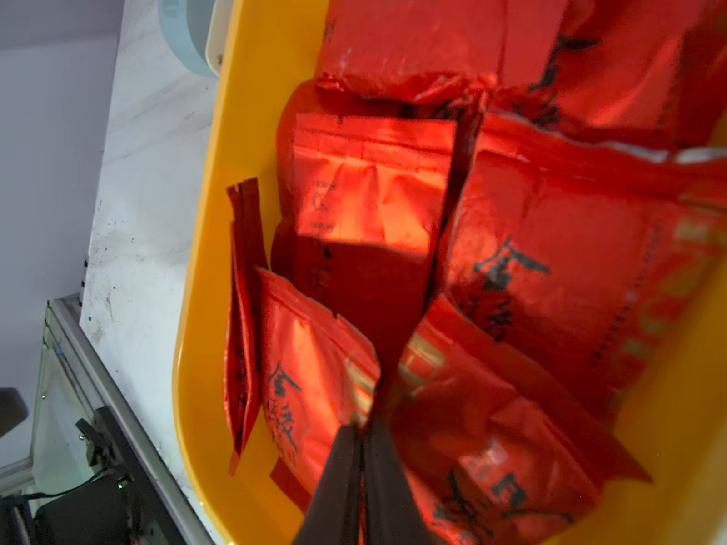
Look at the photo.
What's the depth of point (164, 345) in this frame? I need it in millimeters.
It's about 279mm away.
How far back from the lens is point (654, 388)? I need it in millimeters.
It's roughly 70mm from the lens.
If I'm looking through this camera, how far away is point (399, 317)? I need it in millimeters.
Point (399, 317) sits about 107mm away.
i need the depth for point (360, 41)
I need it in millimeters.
Estimated at 93mm.
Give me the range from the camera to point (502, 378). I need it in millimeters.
81mm from the camera.
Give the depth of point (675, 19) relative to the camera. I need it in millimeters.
Looks like 62mm.
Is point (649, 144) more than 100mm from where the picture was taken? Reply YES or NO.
NO
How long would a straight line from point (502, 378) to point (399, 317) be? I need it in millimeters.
About 37mm apart.
